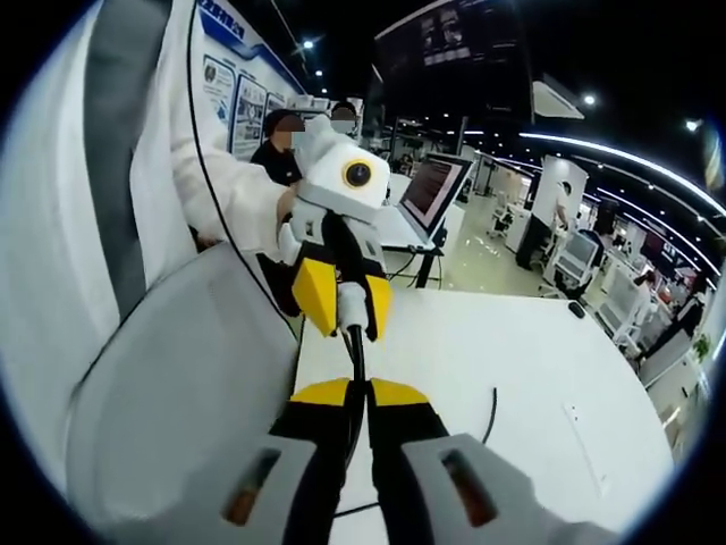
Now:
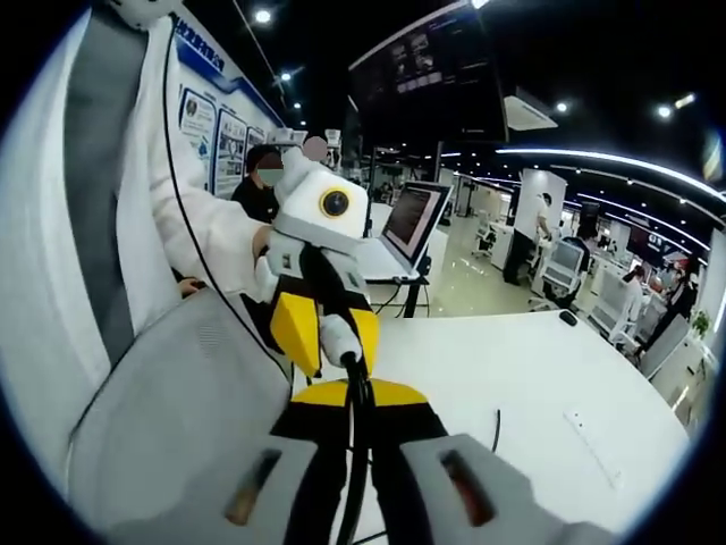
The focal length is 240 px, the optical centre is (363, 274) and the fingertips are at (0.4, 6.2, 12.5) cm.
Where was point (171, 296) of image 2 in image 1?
[187, 252]
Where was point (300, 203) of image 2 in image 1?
[323, 173]
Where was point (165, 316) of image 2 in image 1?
[178, 270]
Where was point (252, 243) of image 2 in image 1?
[276, 208]
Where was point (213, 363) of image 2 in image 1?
[224, 319]
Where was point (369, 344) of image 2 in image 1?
[381, 311]
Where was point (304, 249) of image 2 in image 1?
[326, 216]
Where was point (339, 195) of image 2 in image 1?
[362, 167]
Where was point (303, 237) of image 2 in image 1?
[325, 205]
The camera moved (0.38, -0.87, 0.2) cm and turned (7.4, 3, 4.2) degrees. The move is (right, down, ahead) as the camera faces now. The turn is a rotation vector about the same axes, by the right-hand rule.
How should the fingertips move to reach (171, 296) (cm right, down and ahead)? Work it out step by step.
Match in image 1: (187, 252)
Lens distortion: too large to triangulate
Estimated depth ≈ 21.7 cm
Right of the camera ≈ -22.8 cm
Down from the camera ≈ 2.7 cm
Offset = (right, down, depth) − fingertips = (-22.8, 2.7, 21.7) − (0.4, 6.2, 12.5) = (-23.2, -3.5, 9.2) cm
Is that point where the fingertips would close? no
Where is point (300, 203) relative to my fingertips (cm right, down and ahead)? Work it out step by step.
Match in image 1: (323, 173)
Lens distortion: small
With the camera's turn undone = (323, 173) rotated by (-7.4, -3, -4.2) degrees = (306, 210)
Shift in y = 210 − 203 = 7 px, too small to triangulate
Estimated depth ≈ 18.4 cm
Right of the camera ≈ -5.1 cm
Down from the camera ≈ -5.7 cm
Offset = (right, down, depth) − fingertips = (-5.1, -5.7, 18.4) − (0.4, 6.2, 12.5) = (-5.5, -11.9, 5.9) cm
Is that point where the fingertips would close? no
